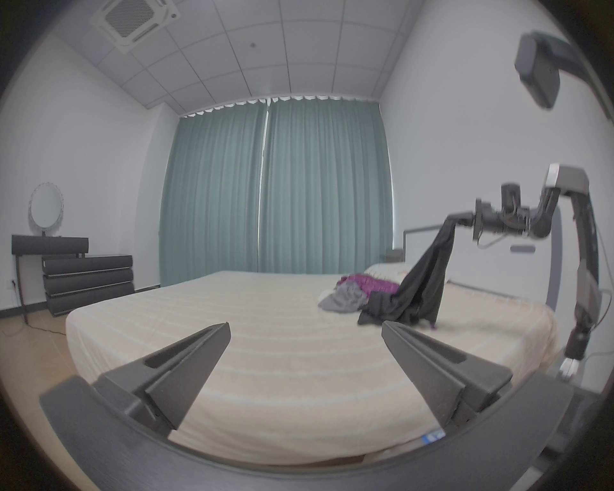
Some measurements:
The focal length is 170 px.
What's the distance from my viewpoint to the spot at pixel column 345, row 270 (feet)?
6.5 feet
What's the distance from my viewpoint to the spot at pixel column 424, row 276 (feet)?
1.4 feet
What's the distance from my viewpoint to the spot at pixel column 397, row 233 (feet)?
6.1 feet
